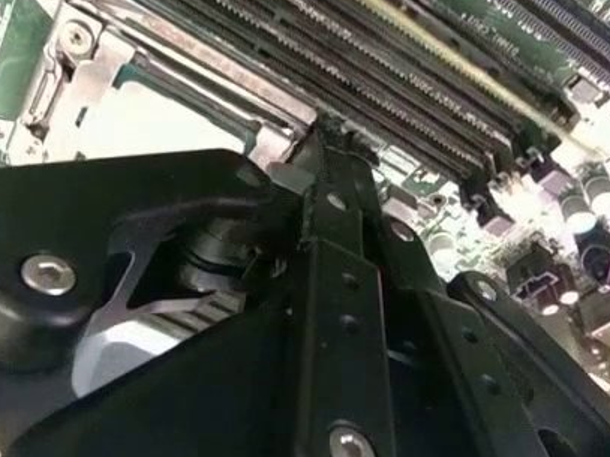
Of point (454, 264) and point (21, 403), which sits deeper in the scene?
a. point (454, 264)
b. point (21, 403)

a

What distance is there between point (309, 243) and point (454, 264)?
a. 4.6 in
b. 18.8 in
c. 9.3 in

a

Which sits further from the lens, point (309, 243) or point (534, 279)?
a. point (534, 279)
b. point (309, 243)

a

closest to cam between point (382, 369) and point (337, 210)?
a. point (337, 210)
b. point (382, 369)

b

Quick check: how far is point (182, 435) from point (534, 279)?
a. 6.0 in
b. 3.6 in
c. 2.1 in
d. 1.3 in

a

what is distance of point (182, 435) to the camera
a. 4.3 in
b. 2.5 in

b

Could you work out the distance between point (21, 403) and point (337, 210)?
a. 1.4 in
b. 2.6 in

b

